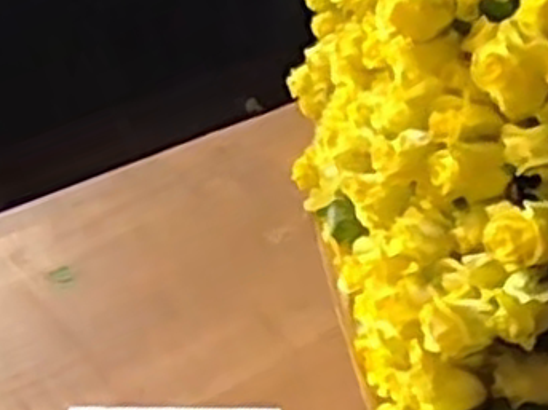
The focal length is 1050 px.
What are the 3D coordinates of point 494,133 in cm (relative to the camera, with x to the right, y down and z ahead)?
(13.7, -4.5, 68.4)

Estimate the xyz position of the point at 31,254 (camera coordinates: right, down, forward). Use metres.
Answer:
(-0.222, 0.045, 0.949)

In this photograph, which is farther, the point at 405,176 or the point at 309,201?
the point at 309,201

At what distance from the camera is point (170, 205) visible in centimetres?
101.3

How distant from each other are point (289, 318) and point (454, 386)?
0.236 m

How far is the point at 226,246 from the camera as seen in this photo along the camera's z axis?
0.960m

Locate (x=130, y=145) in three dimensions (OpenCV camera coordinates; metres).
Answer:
(-0.331, -0.137, 2.412)

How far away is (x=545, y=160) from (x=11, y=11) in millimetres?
1750

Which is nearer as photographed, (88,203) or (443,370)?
(443,370)

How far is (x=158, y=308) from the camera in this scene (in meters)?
0.897

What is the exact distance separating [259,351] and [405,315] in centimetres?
20.7

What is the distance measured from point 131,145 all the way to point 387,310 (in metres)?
1.789

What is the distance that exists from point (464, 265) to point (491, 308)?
42 millimetres

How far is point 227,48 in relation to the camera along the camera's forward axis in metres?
2.526

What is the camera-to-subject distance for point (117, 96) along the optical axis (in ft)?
7.824

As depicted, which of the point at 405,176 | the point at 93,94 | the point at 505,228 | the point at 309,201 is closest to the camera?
the point at 505,228

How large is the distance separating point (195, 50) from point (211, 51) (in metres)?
0.052

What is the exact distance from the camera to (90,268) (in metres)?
0.935

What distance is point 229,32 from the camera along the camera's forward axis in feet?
8.274

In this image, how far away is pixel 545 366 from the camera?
0.657 meters

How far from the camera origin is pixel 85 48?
2.314 meters

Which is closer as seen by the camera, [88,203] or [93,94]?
[88,203]

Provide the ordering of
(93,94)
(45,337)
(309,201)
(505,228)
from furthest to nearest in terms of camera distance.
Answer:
(93,94)
(309,201)
(45,337)
(505,228)
